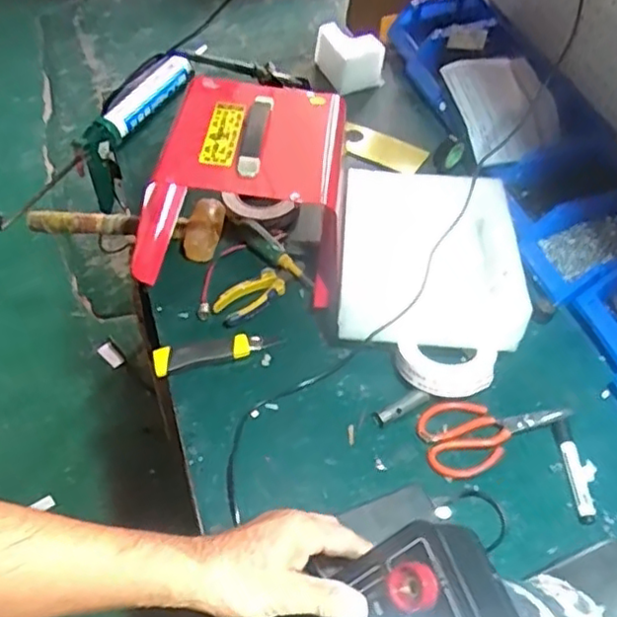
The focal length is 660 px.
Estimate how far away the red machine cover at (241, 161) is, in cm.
91.0
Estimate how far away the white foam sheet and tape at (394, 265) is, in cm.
89.0
